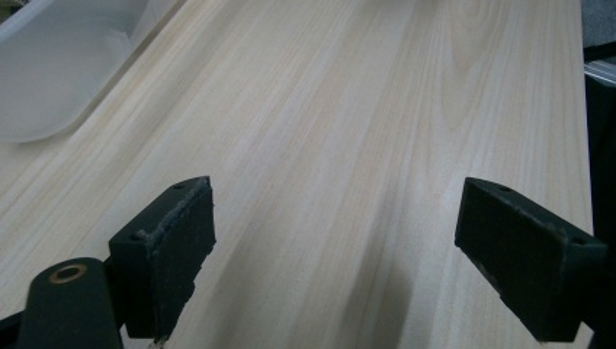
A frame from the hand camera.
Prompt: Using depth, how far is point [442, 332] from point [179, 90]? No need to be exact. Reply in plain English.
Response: It's about 151 millimeters.

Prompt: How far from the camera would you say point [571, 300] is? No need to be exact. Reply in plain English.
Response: I'd say 64 millimeters.

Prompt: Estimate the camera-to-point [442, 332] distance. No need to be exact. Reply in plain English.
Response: 113 millimeters or so.

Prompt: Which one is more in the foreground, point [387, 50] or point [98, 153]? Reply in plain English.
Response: Point [98, 153] sits closer.

